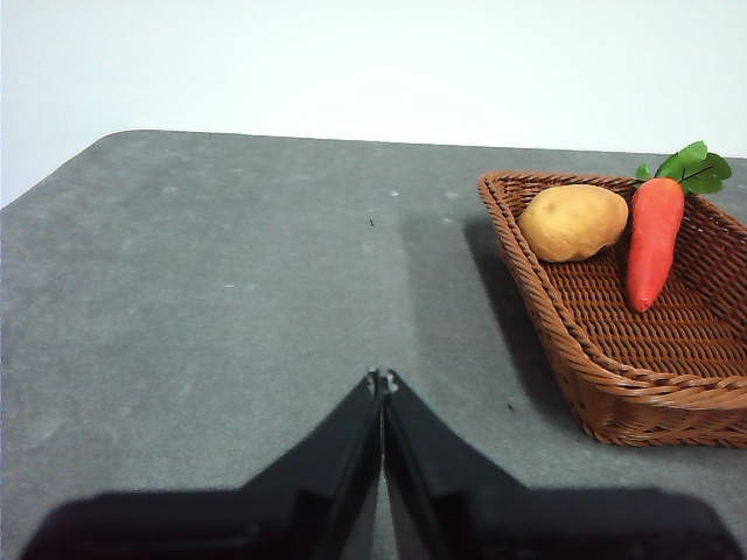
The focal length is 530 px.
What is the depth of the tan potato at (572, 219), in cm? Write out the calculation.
True size ≈ 6.2 cm
Edges: (570, 184), (576, 260)
Apparent size = √((576 − 570)² + (260 − 184)²) = 76 px
Depth = focal length × true size ÷ apparent size = 530 × 6.2 ÷ 76 = 43.2 cm
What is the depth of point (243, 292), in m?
0.39
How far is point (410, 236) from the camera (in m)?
0.49
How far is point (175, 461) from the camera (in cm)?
25.9
